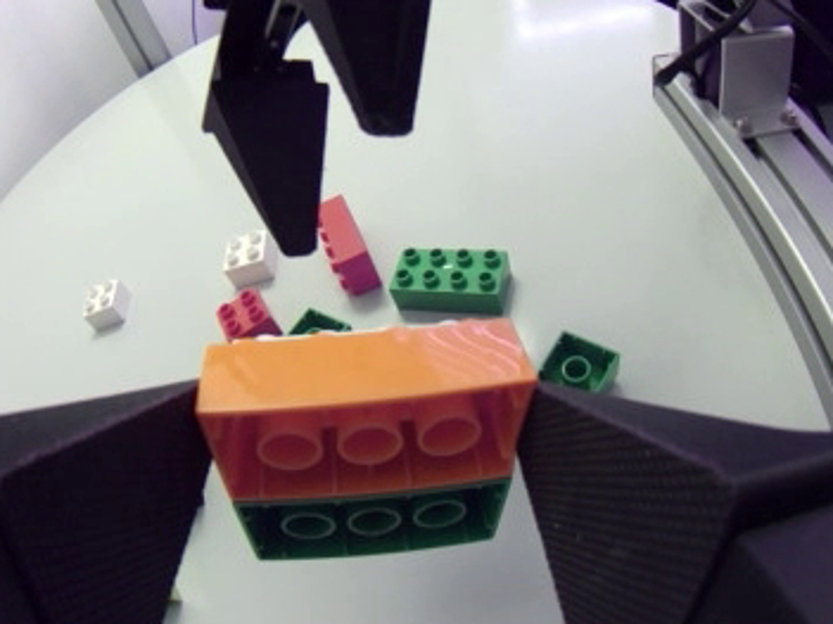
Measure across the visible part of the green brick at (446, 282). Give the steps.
True size ≈ 6.5 cm
Endpoints: (392, 282), (509, 282)
Apparent size = 509 - 392 = 117 px
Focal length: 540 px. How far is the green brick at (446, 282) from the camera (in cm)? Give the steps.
Distance from the camera = focal length · true size / apparent size = 540 · 6.5 / 117 = 30.0 cm
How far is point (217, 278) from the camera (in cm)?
39.1
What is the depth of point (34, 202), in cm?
64.2
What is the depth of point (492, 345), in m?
0.108
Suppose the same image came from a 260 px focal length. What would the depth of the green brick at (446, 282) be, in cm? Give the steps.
Distance from the camera = focal length · true size / apparent size = 260 · 6.5 / 117 = 14.4 cm
